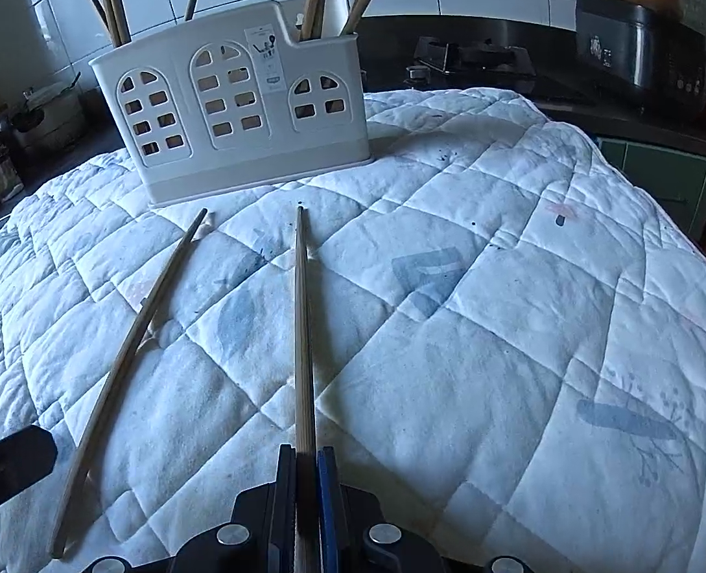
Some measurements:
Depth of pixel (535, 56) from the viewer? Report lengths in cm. 88.8 cm
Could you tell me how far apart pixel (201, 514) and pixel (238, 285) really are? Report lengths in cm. 12.2 cm
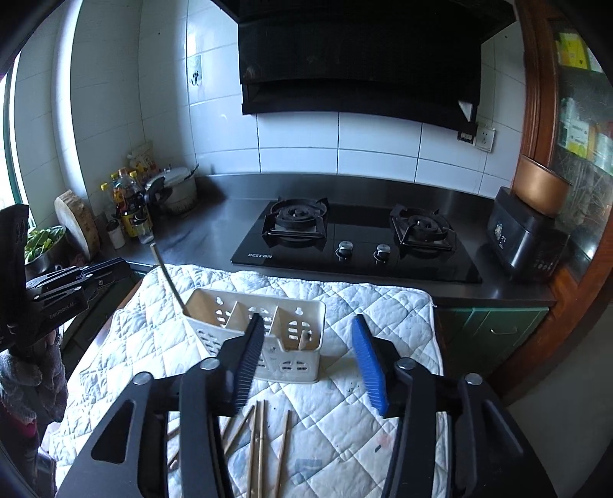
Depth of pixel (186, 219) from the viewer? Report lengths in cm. 88.2 cm
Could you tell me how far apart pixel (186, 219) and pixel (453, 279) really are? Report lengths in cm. 98.7 cm
